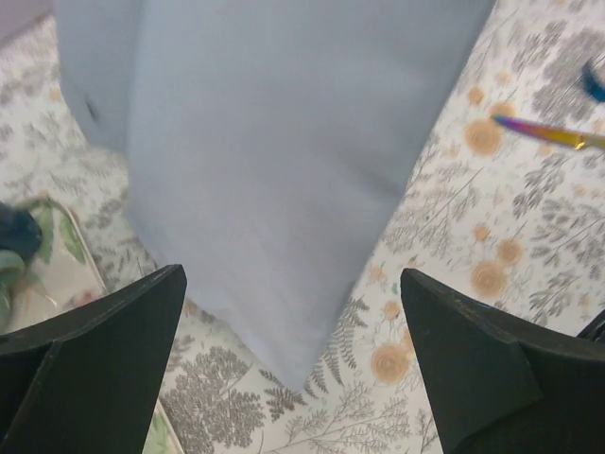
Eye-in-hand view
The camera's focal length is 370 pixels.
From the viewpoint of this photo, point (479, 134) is 44.8 cm away.
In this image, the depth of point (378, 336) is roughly 40.3 cm.
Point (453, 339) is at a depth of 10.1 cm.
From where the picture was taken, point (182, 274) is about 14.9 cm away.
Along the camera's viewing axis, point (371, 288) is 41.2 cm out.
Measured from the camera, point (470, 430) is 9.2 cm away.
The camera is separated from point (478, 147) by 44.5 cm.
